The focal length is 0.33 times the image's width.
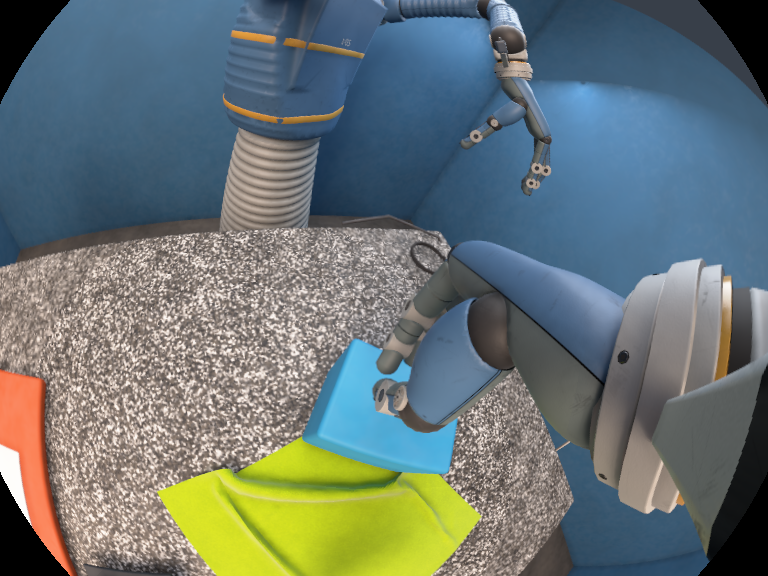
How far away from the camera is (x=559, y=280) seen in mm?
84

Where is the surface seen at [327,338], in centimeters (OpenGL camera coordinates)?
(-11.4, -10.2, -50.2)

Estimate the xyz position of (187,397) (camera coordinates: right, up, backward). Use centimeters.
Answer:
(-33.2, -18.5, -31.6)

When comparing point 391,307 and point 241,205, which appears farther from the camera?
point 241,205

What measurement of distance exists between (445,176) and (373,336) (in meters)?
1.790

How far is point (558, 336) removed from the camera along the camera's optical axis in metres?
0.070

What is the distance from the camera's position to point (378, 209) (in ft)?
6.814

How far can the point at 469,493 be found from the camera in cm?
40.5

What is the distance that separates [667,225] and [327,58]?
62.51 inches

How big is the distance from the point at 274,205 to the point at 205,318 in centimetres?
56.5

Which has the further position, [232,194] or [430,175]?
[430,175]

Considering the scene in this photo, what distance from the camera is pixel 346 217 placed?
1.991m

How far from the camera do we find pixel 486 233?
5.519 feet

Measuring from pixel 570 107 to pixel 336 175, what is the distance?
1602 millimetres

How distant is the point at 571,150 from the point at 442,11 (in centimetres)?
105.9

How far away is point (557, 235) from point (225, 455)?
5.530ft

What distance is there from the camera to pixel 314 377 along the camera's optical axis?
44.4 cm

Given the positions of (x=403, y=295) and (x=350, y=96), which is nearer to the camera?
(x=403, y=295)

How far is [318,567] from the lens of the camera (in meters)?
0.229

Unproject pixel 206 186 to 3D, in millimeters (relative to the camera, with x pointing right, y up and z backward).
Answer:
(-1091, 624, -1229)

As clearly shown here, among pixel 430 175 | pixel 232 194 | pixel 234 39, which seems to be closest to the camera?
pixel 234 39

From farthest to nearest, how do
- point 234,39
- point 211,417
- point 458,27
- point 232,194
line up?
point 458,27 > point 232,194 > point 234,39 > point 211,417

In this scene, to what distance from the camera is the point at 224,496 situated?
24.7 centimetres
